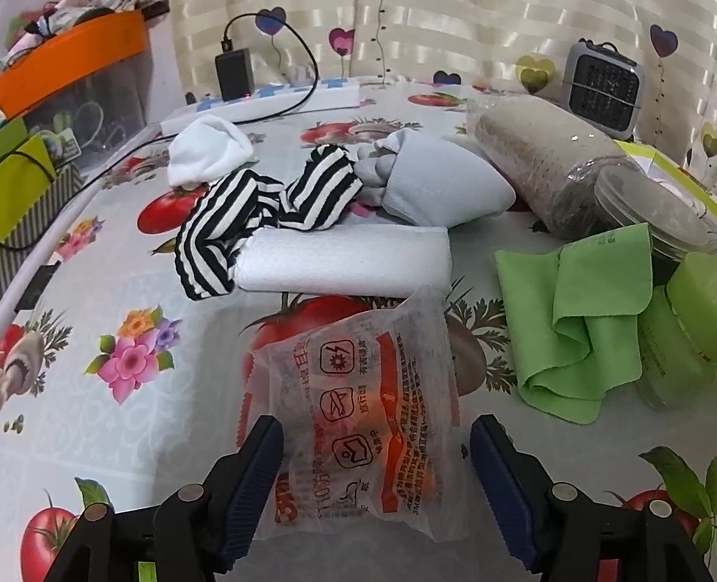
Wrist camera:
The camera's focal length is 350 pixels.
How far does point (x=135, y=100) lie from the point of view of this shot?
Answer:
~436 millimeters
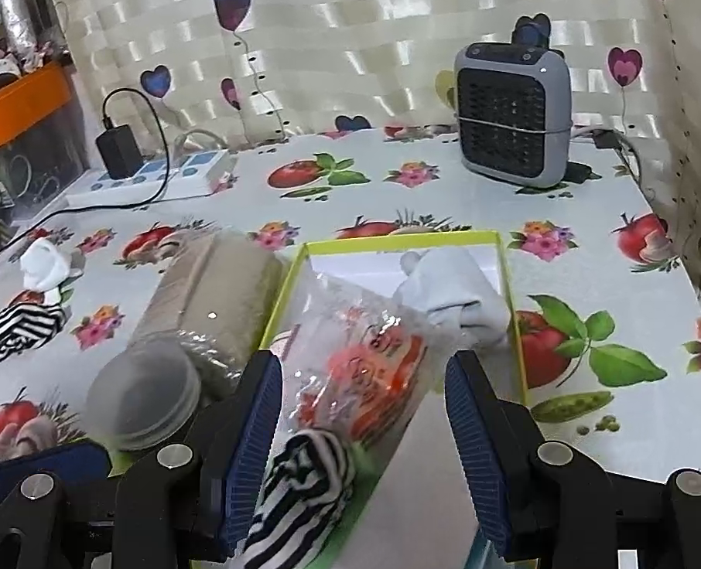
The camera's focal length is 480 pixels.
How far does point (x=676, y=397) lie from the point of view of this shot?
Answer:
~226 millimeters
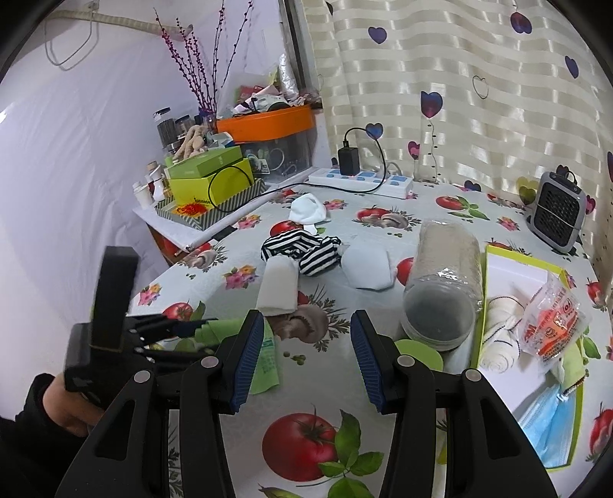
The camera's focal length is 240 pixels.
How far does point (x=385, y=425) lie from the point of view of this shot?
Answer:
~155 millimeters
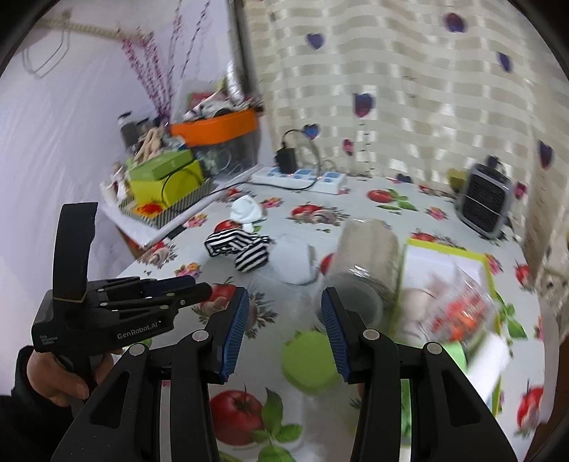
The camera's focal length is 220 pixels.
How far does point (x=429, y=91) lie from the point of view of this shot?
Answer:
~322 millimeters
